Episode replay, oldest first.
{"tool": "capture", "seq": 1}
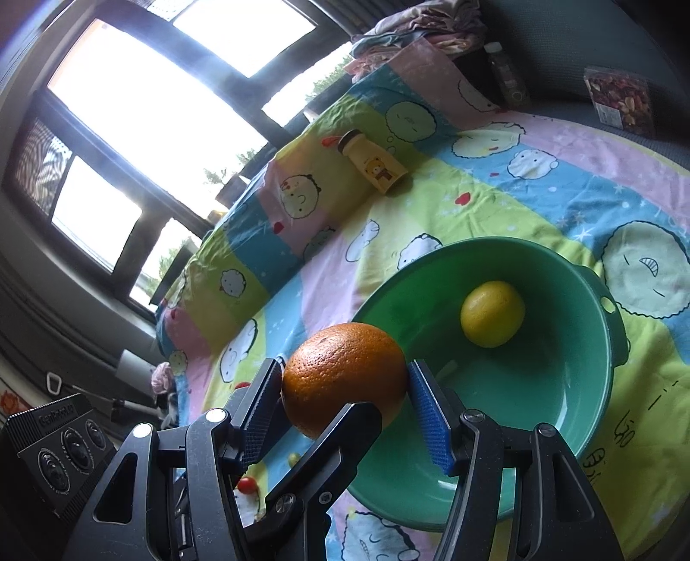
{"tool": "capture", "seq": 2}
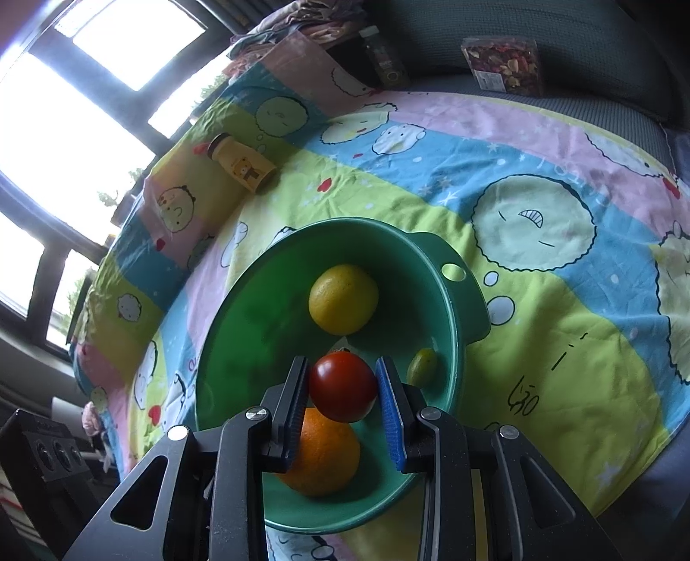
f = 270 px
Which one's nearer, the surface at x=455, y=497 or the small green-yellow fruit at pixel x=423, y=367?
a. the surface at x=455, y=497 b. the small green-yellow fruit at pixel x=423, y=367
a
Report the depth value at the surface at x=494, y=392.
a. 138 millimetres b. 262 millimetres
a
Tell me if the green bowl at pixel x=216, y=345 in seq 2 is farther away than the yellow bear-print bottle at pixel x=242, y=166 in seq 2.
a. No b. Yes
a
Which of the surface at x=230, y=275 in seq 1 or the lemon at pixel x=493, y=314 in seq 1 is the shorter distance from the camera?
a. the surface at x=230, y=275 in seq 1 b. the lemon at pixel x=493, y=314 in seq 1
b
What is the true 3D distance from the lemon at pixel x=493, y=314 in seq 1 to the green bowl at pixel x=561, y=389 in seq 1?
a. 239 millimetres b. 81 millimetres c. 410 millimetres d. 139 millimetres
b
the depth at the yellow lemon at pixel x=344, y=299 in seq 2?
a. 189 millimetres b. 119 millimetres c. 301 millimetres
a
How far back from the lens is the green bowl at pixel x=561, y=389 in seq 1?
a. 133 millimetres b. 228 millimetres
a
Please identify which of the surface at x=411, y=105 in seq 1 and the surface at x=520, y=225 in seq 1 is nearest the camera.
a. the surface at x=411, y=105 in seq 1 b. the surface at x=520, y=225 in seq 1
b
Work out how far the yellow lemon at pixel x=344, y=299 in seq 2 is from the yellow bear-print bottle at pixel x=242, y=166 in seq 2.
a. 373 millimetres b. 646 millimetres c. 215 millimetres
a
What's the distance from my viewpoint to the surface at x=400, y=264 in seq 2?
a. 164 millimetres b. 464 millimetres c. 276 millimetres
a
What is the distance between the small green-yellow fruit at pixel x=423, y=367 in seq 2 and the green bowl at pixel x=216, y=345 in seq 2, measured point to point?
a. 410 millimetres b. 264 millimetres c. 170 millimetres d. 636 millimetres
c
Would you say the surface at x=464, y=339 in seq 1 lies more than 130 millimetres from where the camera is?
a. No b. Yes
b
